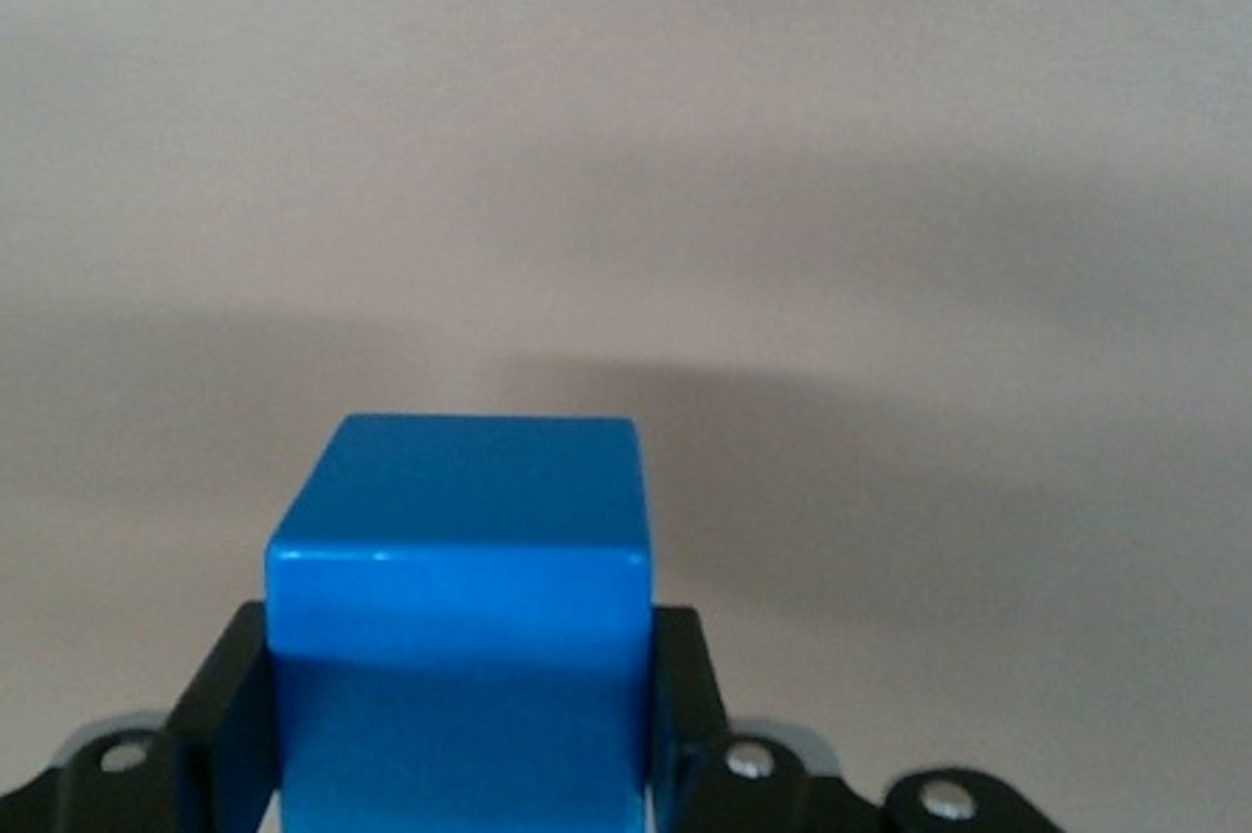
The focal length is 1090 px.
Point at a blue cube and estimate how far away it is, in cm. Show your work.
Pixel: (460, 645)
Endpoints: (270, 646), (649, 653)
Apparent size = √((649 − 270)² + (653 − 646)²) = 379 px
True size ≈ 4.7 cm
Depth = focal length × true size ÷ apparent size = 1090 × 4.7 ÷ 379 = 13.5 cm
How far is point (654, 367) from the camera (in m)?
0.26
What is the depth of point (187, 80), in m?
0.26
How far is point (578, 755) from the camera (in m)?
0.14
